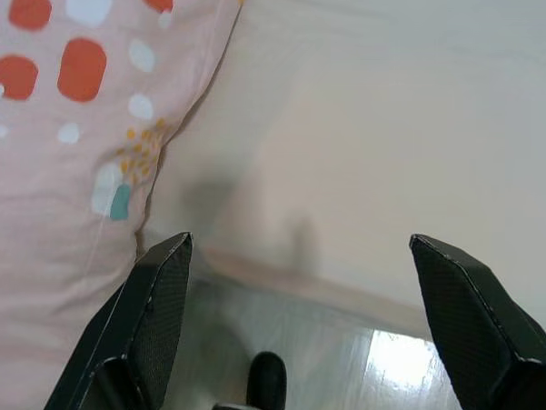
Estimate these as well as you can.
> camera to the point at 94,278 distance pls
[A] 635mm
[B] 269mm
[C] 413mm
B
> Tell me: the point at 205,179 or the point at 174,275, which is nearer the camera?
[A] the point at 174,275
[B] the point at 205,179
A
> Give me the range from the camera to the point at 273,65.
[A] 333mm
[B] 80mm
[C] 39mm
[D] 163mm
A
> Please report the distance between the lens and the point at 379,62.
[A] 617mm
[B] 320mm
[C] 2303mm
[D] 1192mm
B
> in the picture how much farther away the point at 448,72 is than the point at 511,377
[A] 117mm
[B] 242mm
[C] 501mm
B
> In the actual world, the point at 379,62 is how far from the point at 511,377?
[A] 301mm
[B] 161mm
A
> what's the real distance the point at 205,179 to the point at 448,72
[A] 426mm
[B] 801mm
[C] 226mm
C
